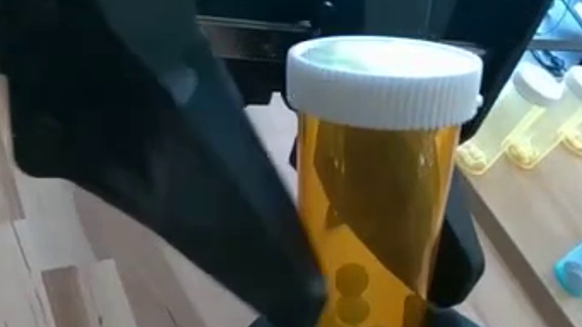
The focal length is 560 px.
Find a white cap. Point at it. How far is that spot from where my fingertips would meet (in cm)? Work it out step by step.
Where the fingertips would meet: at (358, 322), depth ≈ 10.9 cm
White cap: at (368, 81), depth ≈ 7.8 cm
Ahead = object depth − fingertip depth = 7.8 − 10.9 = -3.1 cm
Right of the fingertips ≈ -0.2 cm
Down from the fingertips ≈ -3.9 cm
Straight-line distance = √(ahead² + right² + down²) = √((-3.1)² + (-0.2)² + (-3.9)²) = 5.0 cm
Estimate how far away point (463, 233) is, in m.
0.106
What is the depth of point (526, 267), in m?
0.287
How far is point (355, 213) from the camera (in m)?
0.087
